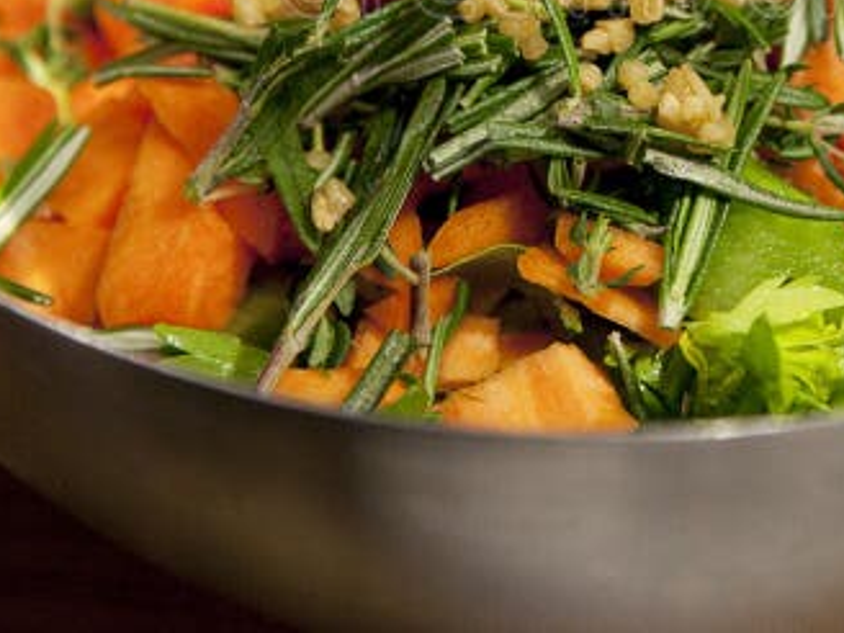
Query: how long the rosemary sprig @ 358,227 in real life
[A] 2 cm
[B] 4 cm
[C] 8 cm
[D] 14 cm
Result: [B] 4 cm
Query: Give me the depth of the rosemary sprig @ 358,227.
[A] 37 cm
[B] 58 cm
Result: [A] 37 cm
